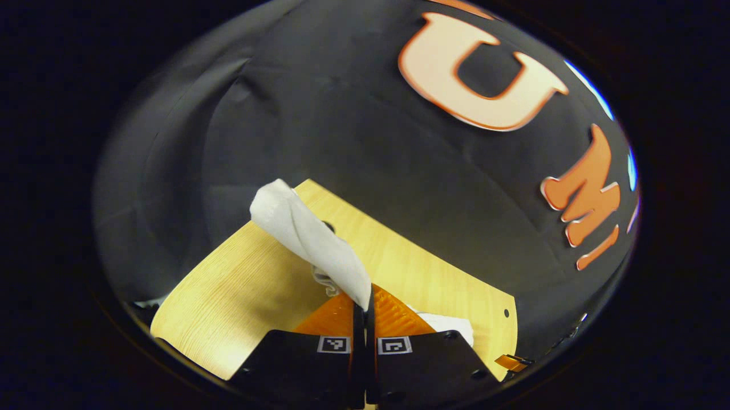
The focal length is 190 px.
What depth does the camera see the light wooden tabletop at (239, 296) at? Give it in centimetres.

It's 23.4cm away.

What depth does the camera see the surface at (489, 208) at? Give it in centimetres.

It's 40.1cm away.

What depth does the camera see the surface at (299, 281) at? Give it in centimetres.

It's 32.3cm away.

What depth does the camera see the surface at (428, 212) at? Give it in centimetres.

It's 49.1cm away.

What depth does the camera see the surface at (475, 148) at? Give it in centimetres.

It's 32.2cm away.

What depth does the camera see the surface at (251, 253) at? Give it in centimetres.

It's 31.8cm away.

